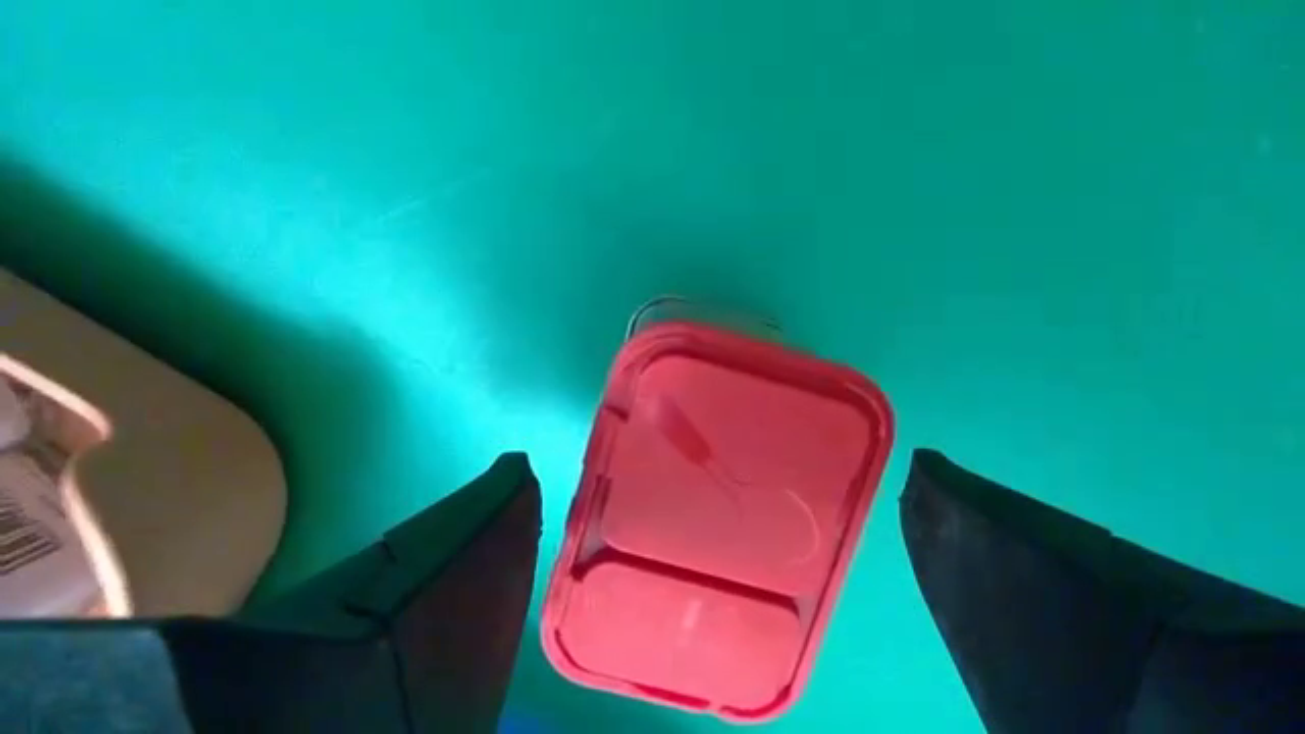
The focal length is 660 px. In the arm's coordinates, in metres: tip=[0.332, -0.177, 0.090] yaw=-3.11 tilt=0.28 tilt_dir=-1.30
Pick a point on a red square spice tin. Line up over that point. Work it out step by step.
Red square spice tin: at (714, 518)
Going straight down, the gripper lands at: (719, 490)
Offset right in the image ≈ 0.000 m
Offset up in the image ≈ -0.004 m
Image right, in the arm's axes = (cos(yaw), sin(yaw)) = (cos(-3.11), sin(-3.11)) = (-1.000, -0.032)
Image up, in the arm's axes = (-sin(yaw), cos(yaw)) = (0.032, -1.000)
Move = offset right × image right + offset up × image up = 0.000 × (-1.000, -0.032) + (-0.004) × (0.032, -1.000) = (0.000, 0.004) m
Goal = tip + move = (0.332, -0.177) + (0.000, 0.004) = (0.332, -0.173) m
Distance to move = √(0.000² + 0.004²) = 0.004 m
Lined up to begin with (within 0.02 m)? 0.004 < 0.02, so yes
